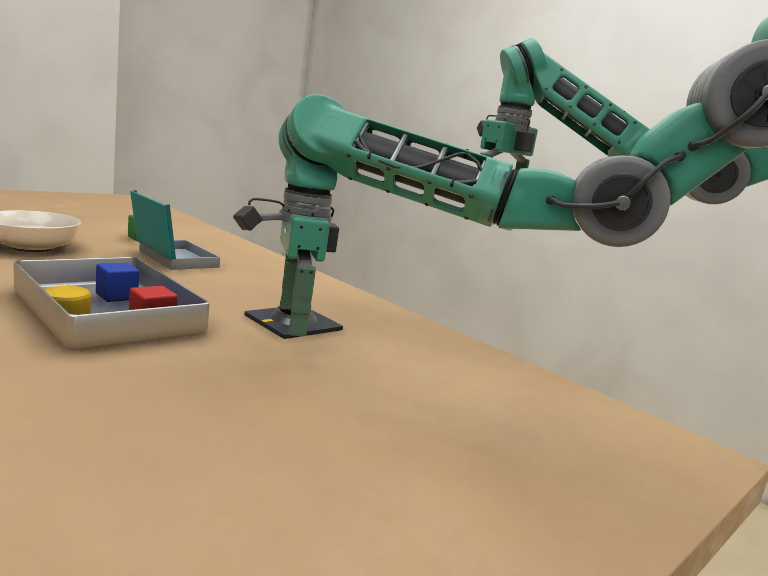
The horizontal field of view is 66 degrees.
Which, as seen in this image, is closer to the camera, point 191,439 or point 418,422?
point 191,439

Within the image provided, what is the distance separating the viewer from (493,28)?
2836 millimetres

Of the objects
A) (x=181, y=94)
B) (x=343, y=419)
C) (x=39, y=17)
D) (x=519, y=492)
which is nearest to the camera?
(x=519, y=492)

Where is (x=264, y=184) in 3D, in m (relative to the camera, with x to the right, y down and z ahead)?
(-0.797, -0.690, 3.927)

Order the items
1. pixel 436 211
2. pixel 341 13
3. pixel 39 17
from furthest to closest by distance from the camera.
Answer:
pixel 341 13, pixel 436 211, pixel 39 17

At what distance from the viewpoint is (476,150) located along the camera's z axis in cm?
295.6

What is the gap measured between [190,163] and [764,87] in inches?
133.20

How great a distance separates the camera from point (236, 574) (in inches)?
15.63

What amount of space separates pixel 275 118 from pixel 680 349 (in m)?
2.769

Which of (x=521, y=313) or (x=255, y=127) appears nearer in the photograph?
(x=521, y=313)

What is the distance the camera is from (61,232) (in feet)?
3.493

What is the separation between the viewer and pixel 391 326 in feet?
3.174

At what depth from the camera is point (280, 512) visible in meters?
0.467

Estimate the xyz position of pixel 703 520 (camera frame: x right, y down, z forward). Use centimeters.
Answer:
(29.7, 21.6, 54.7)

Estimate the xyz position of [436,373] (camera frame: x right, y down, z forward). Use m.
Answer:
(0.071, 0.116, 0.799)

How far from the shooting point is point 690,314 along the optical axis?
7.487ft

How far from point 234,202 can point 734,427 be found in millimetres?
2990

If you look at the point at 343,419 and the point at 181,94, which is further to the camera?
the point at 181,94

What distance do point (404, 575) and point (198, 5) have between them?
3.562m

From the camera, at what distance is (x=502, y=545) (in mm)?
468

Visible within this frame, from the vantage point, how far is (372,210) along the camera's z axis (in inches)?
139.03

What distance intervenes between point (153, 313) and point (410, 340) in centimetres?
37.6

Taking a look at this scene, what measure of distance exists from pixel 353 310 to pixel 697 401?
183.5 cm
